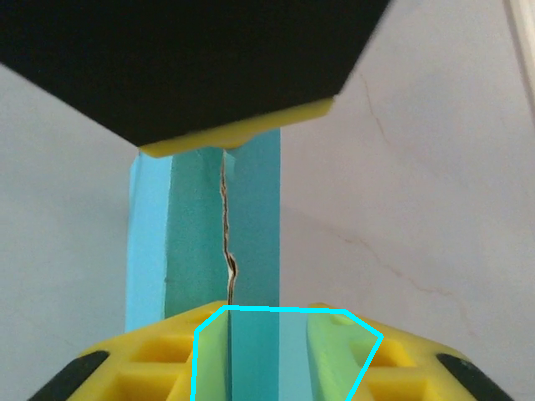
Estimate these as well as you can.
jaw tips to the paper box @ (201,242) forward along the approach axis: 0.012 m
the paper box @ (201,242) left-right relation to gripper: Left
